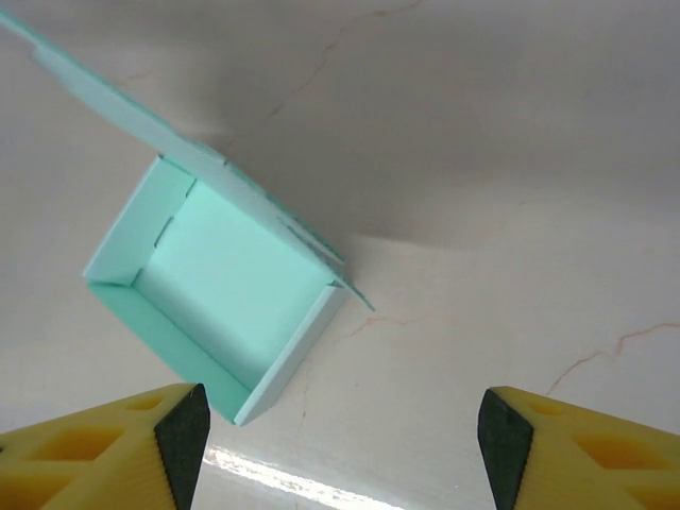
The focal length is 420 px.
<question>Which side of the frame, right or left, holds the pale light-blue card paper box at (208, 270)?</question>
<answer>left</answer>
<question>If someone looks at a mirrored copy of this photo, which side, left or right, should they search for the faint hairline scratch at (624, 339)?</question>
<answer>left</answer>
